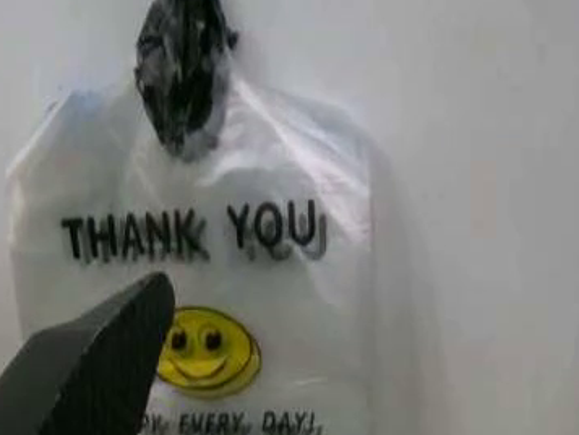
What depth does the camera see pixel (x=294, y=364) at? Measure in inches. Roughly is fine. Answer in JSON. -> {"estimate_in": 19}
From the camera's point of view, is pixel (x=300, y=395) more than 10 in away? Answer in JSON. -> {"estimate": true}
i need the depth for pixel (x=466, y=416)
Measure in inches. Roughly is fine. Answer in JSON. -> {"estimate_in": 20}
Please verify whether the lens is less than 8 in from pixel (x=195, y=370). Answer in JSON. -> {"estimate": false}
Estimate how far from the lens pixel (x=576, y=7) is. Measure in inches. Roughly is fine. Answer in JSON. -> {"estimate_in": 18}
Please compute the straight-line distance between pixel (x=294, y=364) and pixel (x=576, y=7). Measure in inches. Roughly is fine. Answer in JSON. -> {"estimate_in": 14}
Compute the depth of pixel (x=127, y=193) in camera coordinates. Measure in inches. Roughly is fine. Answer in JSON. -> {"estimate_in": 20}
